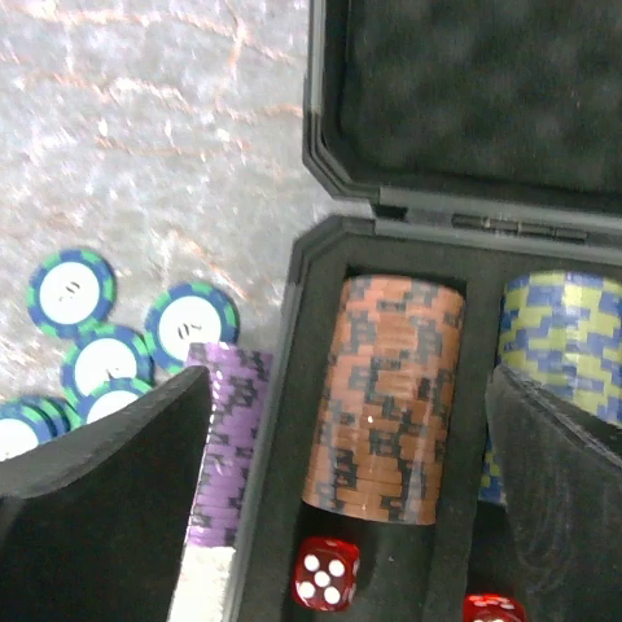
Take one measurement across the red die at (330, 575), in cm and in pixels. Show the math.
Real size ≈ 1.8 cm
Edges: (295, 569), (355, 580)
Size in the image = sqrt((355 - 295)^2 + (580 - 569)^2) = 61 px
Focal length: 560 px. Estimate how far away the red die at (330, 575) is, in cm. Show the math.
Depth = focal length * real size / size in the image = 560 * 1.8 / 61 = 16.5 cm
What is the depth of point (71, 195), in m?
0.26
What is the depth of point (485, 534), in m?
0.17
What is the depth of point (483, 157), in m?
0.19
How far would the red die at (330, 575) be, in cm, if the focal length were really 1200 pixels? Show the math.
Depth = focal length * real size / size in the image = 1200 * 1.8 / 61 = 35.4 cm
